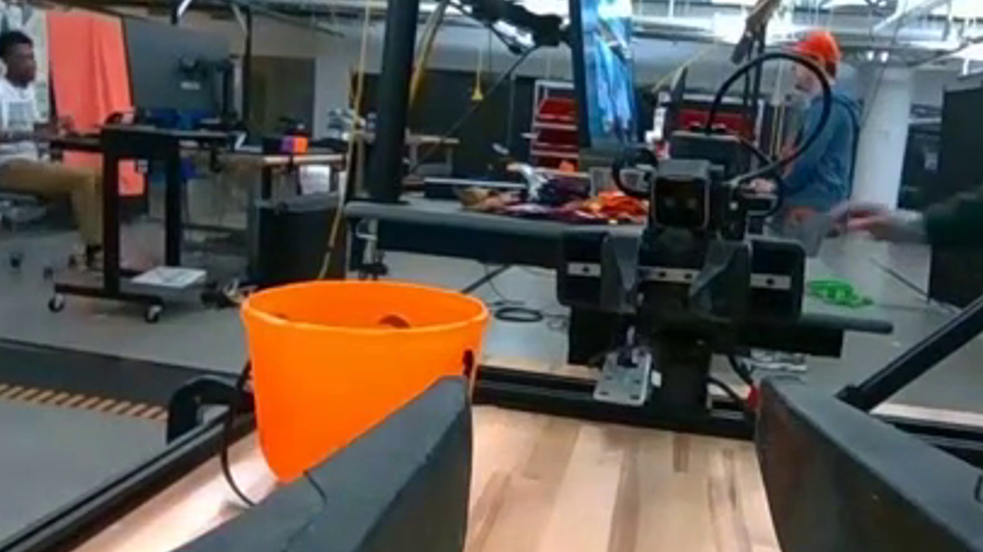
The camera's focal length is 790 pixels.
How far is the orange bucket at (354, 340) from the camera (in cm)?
55.1
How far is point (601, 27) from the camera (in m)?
1.196
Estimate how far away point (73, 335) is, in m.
3.791
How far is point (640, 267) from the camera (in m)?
0.616
